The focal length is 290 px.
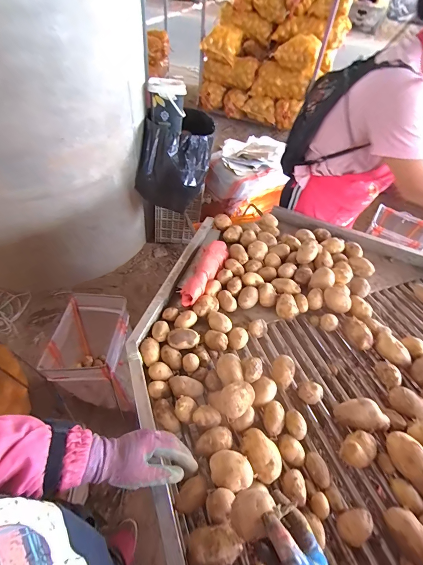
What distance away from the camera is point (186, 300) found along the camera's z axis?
0.78 metres

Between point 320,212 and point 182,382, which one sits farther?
point 320,212

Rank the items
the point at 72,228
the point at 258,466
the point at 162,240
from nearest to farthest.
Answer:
1. the point at 258,466
2. the point at 72,228
3. the point at 162,240

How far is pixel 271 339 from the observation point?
77.7 centimetres

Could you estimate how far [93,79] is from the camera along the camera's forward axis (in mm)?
1082

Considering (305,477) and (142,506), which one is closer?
(305,477)

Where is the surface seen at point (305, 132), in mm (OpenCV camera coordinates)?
(317, -509, 970)

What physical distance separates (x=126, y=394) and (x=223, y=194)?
123.9 cm

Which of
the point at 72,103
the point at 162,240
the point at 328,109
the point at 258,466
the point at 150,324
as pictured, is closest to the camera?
the point at 258,466

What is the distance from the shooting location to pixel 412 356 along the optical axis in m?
0.75

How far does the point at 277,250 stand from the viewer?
98.7 centimetres

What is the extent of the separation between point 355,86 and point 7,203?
55.39 inches

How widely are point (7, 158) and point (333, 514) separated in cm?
146.3

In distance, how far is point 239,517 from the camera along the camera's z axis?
436mm

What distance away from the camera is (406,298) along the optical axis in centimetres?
91.4

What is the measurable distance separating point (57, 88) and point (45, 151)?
0.23 m

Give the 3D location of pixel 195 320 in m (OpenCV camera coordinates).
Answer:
(-0.043, 0.098, 0.769)

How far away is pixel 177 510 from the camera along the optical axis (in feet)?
1.61

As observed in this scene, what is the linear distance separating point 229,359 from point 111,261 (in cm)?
138.8

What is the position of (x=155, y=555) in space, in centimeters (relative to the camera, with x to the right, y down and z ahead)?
(-20.6, 98.7, 108.9)

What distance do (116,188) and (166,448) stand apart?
1.37 meters

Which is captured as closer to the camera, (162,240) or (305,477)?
(305,477)

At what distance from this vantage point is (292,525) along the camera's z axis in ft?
1.38
